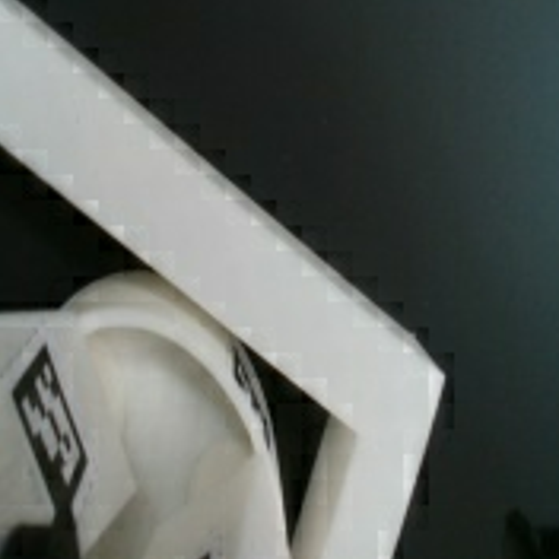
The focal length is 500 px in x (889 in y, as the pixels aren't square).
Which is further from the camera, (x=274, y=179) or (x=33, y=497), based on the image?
(x=274, y=179)

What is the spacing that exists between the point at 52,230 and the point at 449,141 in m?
0.133

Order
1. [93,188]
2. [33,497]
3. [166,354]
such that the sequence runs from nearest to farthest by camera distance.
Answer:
[33,497], [93,188], [166,354]

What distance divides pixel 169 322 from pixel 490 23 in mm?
117

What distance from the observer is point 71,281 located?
0.165m

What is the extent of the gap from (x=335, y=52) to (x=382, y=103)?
19 mm

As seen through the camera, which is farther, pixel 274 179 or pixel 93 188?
pixel 274 179

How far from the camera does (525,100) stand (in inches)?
6.82

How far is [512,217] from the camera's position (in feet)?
0.580

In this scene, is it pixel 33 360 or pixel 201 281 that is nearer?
pixel 33 360

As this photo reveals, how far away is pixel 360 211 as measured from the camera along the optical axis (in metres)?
0.172

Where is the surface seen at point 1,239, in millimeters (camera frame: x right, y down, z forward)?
(-91, -7, 162)

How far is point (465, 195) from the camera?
174 millimetres

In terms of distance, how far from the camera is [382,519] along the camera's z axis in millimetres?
152

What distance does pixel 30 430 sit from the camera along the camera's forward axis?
0.095m

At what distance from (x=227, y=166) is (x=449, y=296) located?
0.081m

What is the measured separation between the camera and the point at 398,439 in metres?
0.150

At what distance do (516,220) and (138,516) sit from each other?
14.1cm

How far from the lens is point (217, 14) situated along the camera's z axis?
0.161m

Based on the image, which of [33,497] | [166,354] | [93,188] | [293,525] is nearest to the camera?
[33,497]

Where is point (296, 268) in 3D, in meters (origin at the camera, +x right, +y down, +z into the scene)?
(0.005, -0.002, 0.142)

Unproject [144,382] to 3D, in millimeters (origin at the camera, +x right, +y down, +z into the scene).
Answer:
(-44, 19, 162)

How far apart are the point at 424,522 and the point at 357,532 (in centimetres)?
4.6
